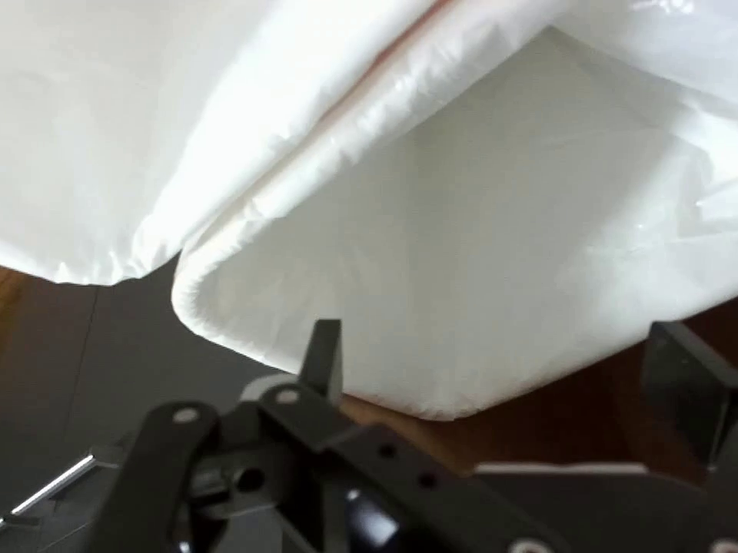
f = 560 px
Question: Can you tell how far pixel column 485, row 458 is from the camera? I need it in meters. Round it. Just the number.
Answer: 0.44

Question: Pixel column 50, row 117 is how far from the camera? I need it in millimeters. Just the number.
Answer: 267

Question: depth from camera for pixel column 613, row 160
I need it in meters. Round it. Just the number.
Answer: 0.40

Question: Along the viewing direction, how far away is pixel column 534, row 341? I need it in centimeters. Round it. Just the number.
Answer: 41

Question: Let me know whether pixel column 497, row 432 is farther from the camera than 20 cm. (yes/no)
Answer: yes

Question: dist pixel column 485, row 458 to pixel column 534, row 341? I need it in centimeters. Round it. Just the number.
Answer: 10

